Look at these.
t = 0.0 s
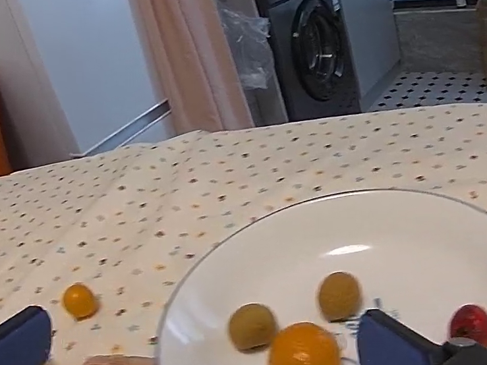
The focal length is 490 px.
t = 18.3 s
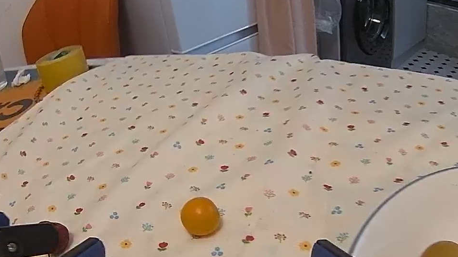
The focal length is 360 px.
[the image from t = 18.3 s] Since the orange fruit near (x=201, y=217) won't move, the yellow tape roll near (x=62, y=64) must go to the right in the image to meet it.
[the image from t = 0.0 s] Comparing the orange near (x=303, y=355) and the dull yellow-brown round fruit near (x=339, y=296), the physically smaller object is the dull yellow-brown round fruit.
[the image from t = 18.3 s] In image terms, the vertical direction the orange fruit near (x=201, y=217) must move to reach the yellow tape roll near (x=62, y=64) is up.
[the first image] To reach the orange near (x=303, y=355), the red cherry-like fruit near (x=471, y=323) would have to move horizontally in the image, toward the left.
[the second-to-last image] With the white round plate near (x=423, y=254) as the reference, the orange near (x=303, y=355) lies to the left in the picture.
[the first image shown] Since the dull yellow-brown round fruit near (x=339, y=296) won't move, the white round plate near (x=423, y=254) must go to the left in the image to meet it.
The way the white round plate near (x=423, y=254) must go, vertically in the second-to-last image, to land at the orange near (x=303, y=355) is down.
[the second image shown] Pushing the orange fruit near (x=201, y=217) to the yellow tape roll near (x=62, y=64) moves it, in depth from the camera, farther
